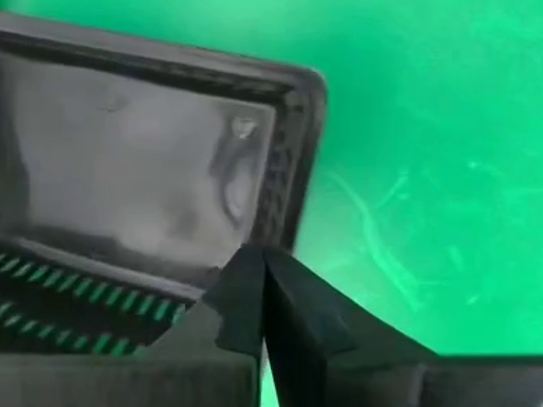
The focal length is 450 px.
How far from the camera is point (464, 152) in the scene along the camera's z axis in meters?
0.163

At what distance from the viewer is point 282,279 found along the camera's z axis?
3.38 inches

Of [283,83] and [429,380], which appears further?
[283,83]

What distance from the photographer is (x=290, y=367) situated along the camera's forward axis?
8.0 cm

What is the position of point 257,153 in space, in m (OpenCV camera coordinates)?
(-0.006, -0.019, 0.172)

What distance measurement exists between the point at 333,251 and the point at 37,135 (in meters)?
0.133

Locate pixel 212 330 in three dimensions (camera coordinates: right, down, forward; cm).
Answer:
(-0.9, 1.8, 6.5)

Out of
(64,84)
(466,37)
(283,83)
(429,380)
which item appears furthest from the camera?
(64,84)

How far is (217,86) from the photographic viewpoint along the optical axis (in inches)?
6.43

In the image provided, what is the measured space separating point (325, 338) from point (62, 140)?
0.158 metres

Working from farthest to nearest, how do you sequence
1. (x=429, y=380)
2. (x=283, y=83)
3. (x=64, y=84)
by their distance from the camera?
(x=64, y=84) > (x=283, y=83) > (x=429, y=380)

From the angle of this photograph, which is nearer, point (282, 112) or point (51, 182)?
point (282, 112)

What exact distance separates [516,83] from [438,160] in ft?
0.112

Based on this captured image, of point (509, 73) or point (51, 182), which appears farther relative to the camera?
point (51, 182)

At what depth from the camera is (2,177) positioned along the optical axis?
19.0cm

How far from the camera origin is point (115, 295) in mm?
185

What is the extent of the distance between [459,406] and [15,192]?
20.3 centimetres

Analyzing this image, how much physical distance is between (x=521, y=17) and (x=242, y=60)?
0.096 m

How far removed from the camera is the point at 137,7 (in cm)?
16.3

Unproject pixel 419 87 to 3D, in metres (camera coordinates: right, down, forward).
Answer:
(0.050, -0.040, 0.159)

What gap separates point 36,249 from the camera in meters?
0.196

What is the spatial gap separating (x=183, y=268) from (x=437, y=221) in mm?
103

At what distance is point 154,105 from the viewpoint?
0.172m
